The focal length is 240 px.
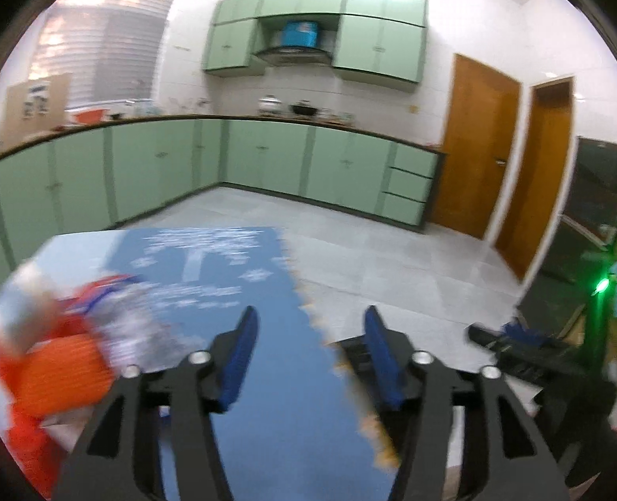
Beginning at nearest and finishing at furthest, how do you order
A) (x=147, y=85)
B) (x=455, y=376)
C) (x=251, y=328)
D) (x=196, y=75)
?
(x=455, y=376) < (x=251, y=328) < (x=147, y=85) < (x=196, y=75)

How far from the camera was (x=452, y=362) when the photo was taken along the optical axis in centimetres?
82.5

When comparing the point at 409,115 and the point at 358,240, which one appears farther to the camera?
the point at 409,115

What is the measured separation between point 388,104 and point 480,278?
193.3 cm

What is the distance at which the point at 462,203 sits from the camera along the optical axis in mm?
2329

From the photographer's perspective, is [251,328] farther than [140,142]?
No

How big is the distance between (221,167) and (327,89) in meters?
1.465

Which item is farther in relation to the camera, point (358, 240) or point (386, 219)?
point (386, 219)

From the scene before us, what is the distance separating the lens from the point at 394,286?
129.7 centimetres

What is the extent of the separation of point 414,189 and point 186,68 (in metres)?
2.721

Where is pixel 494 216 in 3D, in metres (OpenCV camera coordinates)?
(2.212, -0.412, 2.242)

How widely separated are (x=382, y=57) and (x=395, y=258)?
1.794 metres

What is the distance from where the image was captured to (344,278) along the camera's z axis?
1301 millimetres

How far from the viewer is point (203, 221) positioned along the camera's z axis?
168.4 centimetres

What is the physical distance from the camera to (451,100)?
1.885 m

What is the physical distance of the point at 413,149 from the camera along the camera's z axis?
1.808 meters

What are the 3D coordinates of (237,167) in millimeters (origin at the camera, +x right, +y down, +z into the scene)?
(-747, -877, 2389)

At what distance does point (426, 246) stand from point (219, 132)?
2.266 meters

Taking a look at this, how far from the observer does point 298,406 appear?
0.603 feet

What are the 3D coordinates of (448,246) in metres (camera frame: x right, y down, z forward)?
(1.280, -0.039, 1.966)

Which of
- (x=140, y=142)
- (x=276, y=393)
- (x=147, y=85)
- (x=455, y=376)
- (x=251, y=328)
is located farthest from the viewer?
(x=147, y=85)

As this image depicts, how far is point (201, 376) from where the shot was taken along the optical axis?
0.210 feet

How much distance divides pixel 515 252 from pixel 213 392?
277.7 cm
